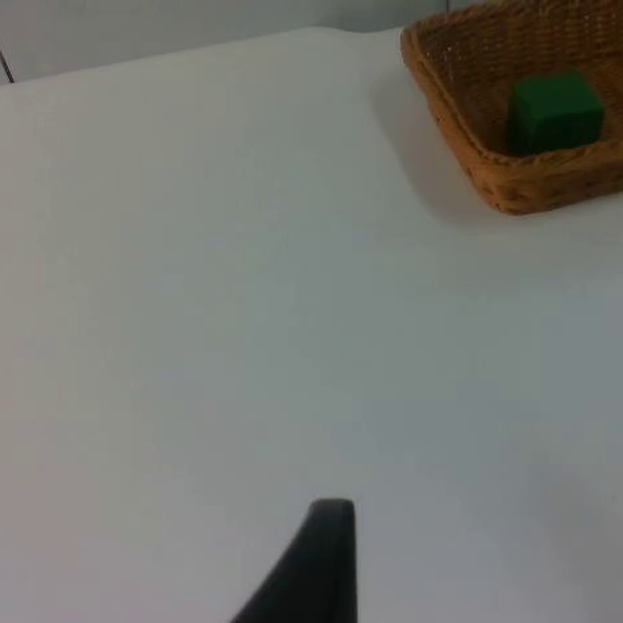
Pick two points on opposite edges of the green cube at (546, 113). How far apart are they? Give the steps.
Physical size: about 6.4 cm
Edge pixels: (509, 118), (602, 106)
Apparent size = sqrt((602 - 509)^2 + (118 - 106)^2) = 94 px
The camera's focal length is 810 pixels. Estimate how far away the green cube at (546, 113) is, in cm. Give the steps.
Depth = focal length * physical size / apparent size = 810 * 6.4 / 94 = 55.1 cm
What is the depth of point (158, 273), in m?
0.546
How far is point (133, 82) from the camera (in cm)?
68.9
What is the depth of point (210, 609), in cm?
39.8
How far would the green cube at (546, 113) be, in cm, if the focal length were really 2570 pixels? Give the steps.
Depth = focal length * physical size / apparent size = 2570 * 6.4 / 94 = 175.0 cm
